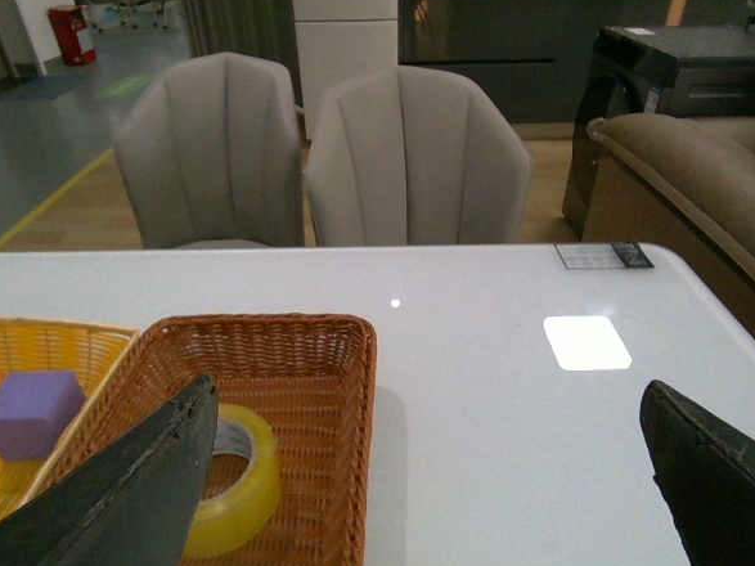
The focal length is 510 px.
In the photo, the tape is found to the left of the gripper.
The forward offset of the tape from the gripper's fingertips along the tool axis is 7 in.
